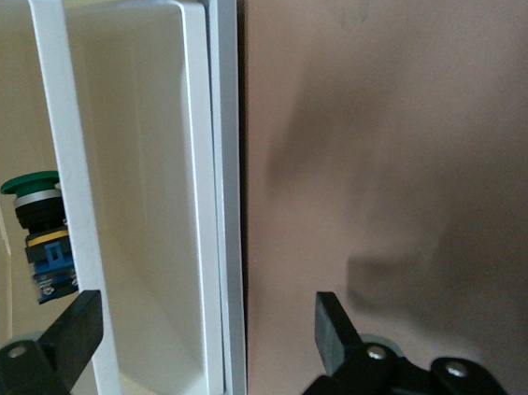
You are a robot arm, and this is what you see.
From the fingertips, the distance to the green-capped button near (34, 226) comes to 5 inches.
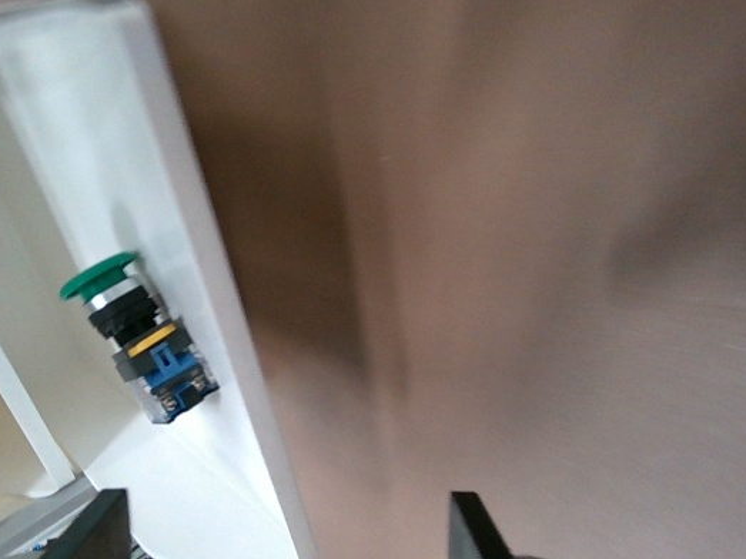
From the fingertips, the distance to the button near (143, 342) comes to 5 inches.
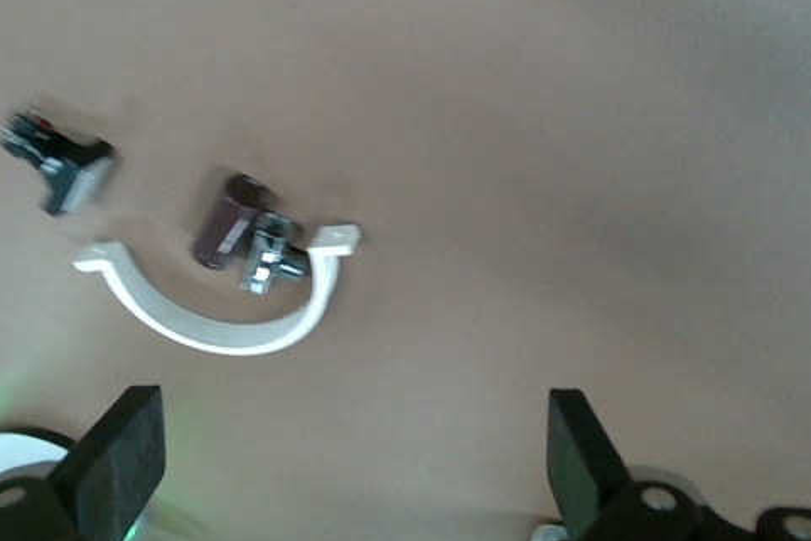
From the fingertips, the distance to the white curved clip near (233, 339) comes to 13 inches.
